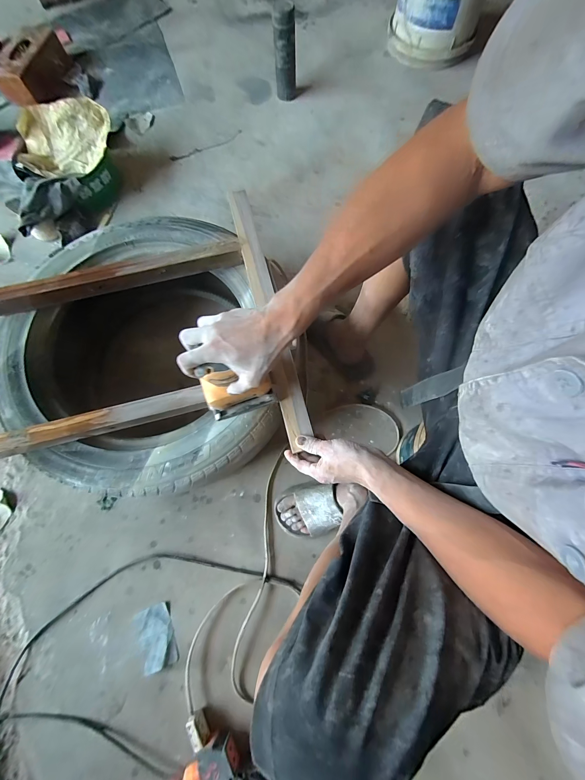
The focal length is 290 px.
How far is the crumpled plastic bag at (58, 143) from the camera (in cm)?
84.1
